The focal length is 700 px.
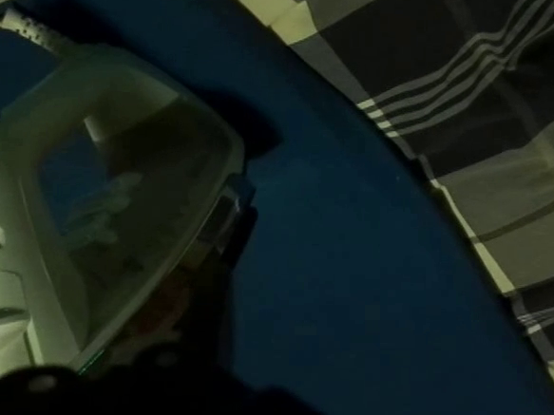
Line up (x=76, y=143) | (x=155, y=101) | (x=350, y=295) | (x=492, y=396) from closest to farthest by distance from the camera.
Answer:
(x=155, y=101), (x=76, y=143), (x=350, y=295), (x=492, y=396)

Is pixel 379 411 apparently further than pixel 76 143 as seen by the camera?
Yes

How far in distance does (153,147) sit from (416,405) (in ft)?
1.443

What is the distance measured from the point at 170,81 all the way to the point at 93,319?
0.577 ft

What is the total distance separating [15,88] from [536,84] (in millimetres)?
337

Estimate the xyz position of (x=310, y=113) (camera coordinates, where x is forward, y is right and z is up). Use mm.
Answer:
(453, 22, 61)

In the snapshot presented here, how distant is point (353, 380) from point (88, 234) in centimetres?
41.0

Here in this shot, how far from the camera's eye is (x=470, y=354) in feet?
2.103

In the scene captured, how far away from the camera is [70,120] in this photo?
0.372 metres

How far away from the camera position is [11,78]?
0.449 metres

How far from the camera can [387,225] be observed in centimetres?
52.4

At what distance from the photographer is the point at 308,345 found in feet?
2.146

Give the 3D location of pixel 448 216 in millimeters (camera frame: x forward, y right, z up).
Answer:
(523, 130, -7)

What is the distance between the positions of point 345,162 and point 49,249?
0.745 feet

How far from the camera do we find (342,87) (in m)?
0.441

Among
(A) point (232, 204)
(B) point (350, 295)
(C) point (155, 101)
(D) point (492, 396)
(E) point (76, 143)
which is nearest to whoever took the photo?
(A) point (232, 204)

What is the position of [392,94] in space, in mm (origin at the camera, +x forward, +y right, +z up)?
(443, 74, 72)

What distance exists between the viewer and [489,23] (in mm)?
407

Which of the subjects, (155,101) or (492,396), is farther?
(492,396)

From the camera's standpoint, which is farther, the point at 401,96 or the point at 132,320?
the point at 401,96

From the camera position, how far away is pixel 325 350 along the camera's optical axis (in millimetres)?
660

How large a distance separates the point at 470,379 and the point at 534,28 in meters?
0.374

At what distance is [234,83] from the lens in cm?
44.1
